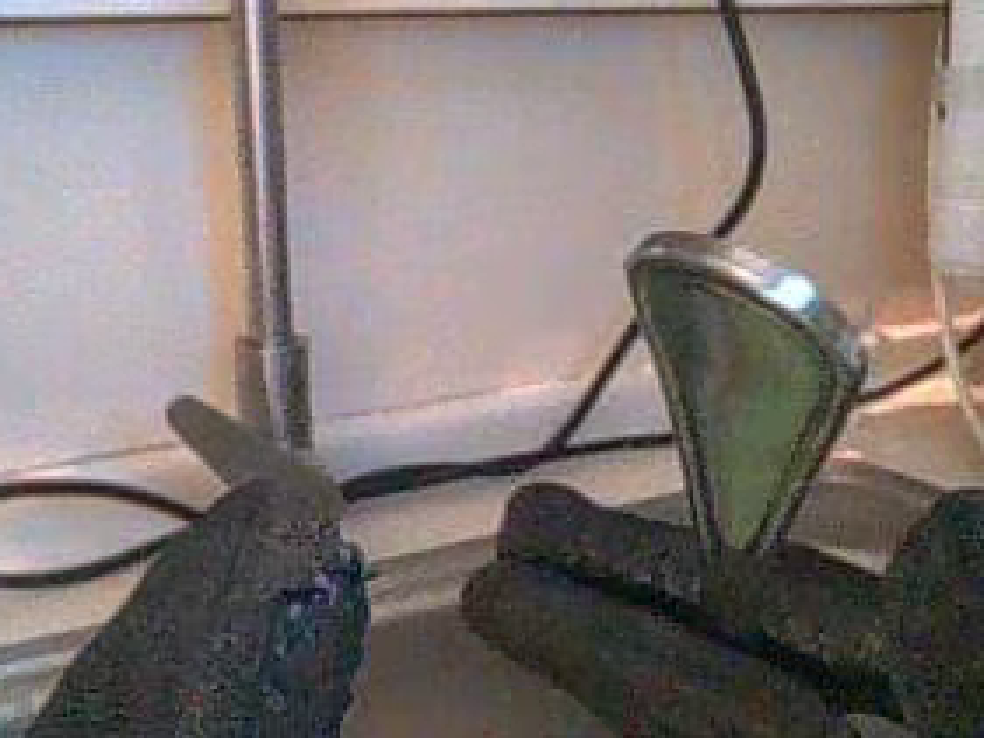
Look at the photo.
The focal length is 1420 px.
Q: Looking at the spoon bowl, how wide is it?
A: 3.1 cm
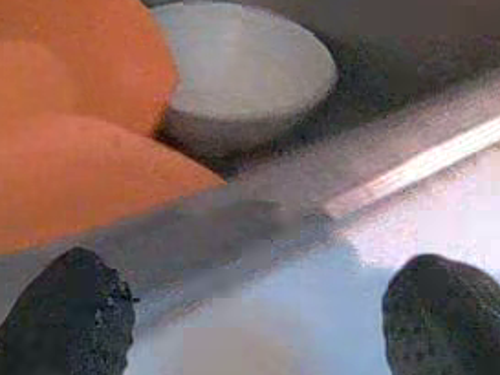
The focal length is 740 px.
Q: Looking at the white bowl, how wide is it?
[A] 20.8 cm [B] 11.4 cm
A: B
